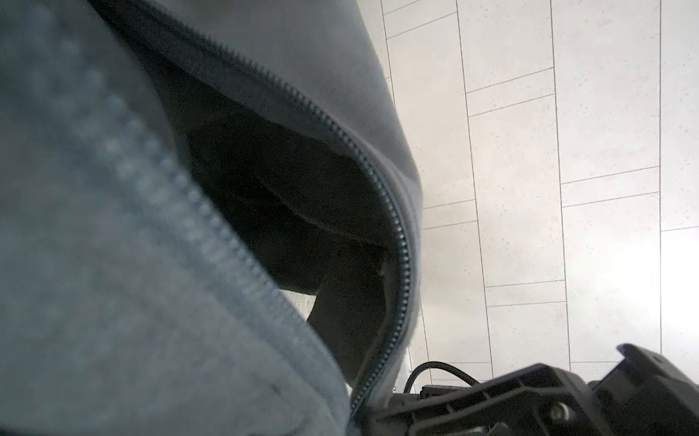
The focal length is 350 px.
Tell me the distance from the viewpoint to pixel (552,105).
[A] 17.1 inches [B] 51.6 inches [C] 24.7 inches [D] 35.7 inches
[C] 24.7 inches
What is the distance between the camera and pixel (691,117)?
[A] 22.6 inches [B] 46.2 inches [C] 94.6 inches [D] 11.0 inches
[A] 22.6 inches
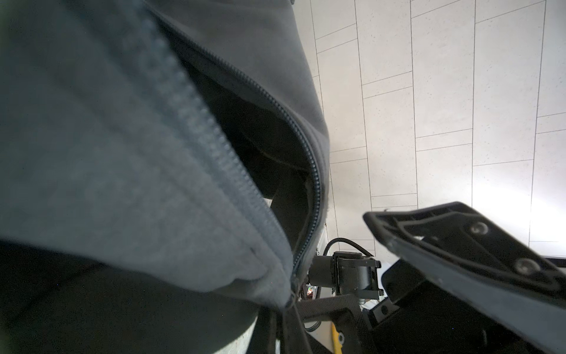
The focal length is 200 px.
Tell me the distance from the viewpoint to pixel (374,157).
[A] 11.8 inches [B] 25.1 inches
[B] 25.1 inches
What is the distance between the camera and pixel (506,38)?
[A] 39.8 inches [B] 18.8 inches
[B] 18.8 inches
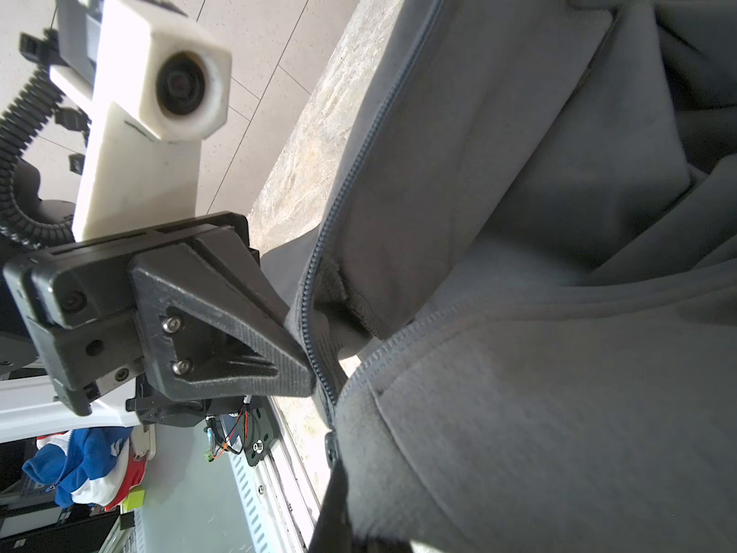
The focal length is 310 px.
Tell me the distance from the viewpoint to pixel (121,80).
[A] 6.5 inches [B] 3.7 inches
[B] 3.7 inches
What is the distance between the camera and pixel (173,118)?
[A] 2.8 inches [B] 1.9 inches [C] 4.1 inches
[C] 4.1 inches
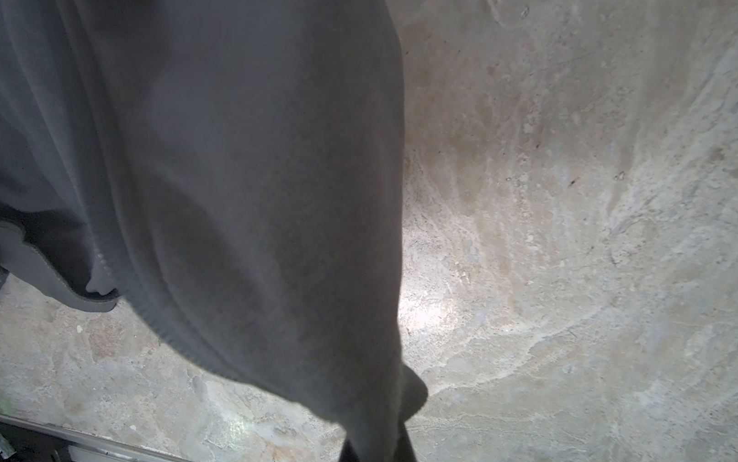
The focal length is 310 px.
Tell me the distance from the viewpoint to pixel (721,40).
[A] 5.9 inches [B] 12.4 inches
[A] 5.9 inches
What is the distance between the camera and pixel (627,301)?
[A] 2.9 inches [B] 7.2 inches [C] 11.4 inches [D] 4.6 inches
[B] 7.2 inches
